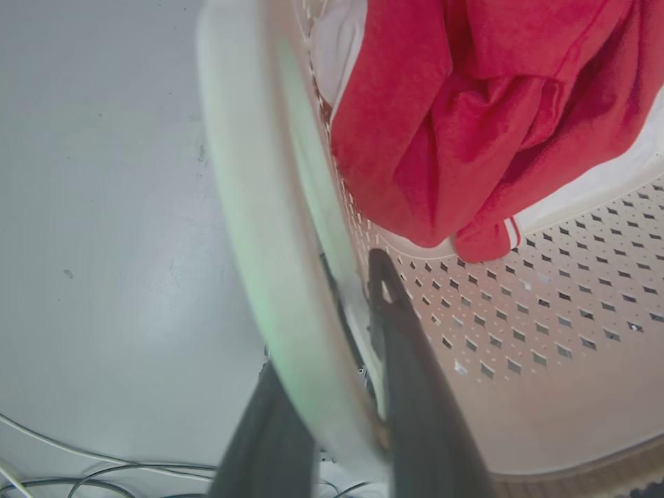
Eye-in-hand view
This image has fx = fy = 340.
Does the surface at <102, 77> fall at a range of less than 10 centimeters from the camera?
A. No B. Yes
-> A. No
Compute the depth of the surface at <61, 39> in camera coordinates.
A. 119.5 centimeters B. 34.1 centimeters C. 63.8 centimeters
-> B. 34.1 centimeters
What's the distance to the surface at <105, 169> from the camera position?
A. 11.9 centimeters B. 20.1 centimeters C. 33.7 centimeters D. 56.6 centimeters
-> C. 33.7 centimeters
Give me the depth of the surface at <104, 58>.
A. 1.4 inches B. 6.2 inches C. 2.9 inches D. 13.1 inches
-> D. 13.1 inches
